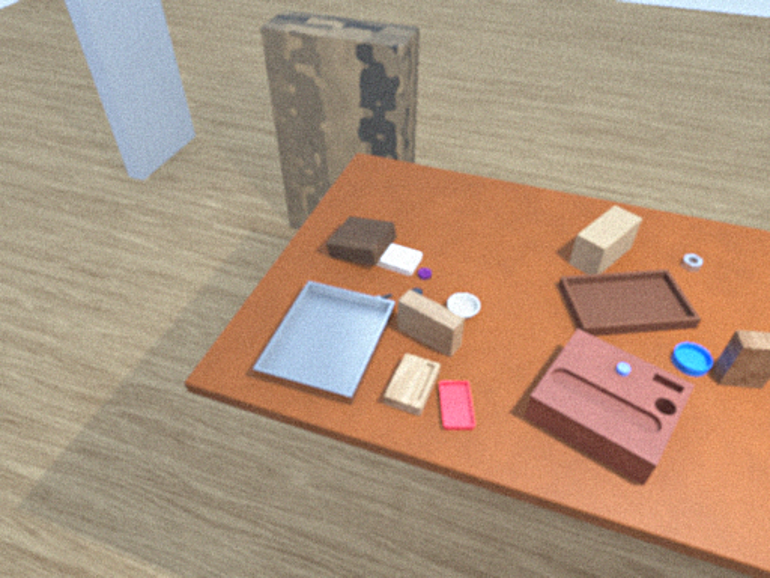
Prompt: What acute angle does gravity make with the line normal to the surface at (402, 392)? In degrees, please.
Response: 1°

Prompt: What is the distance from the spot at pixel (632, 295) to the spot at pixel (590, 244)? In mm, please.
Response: 123mm

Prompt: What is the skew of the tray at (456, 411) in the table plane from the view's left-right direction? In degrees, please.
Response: 89°

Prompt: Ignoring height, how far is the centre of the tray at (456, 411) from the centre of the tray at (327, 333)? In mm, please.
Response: 250mm

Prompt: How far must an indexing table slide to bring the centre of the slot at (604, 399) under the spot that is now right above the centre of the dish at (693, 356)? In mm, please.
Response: 221mm

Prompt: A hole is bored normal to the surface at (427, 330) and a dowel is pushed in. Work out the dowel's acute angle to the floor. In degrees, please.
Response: 0°

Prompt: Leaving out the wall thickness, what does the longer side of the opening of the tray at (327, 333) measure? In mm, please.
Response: 208mm

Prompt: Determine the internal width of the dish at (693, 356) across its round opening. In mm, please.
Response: 56mm

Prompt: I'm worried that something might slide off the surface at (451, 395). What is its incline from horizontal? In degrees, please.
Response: 1°

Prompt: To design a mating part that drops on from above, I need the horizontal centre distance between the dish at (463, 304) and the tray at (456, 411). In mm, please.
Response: 209mm

